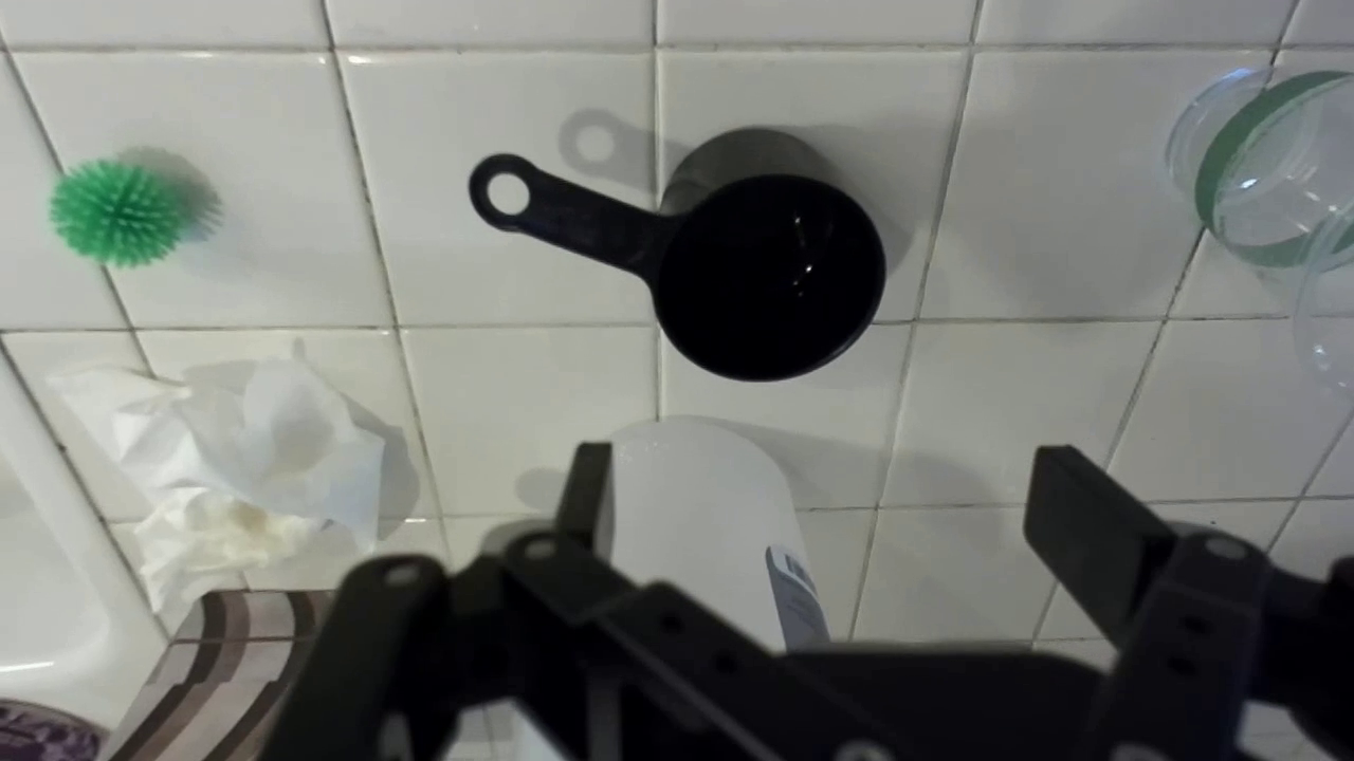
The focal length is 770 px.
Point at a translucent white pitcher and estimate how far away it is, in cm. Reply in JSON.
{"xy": [693, 507], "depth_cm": 31.8}
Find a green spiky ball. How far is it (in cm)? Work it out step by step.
Location: (120, 212)
Opposite edges: (102, 264), (139, 165)
Span in pixels = √((139 - 102)² + (264 - 165)²) = 106 px
True span ≈ 3.7 cm
Depth = focal length × true span / span in pixels = 770 × 3.7 / 106 = 26.9 cm
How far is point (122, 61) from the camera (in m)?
0.266
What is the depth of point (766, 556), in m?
0.299
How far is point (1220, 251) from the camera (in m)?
0.322
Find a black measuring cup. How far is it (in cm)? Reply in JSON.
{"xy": [767, 279], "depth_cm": 30.8}
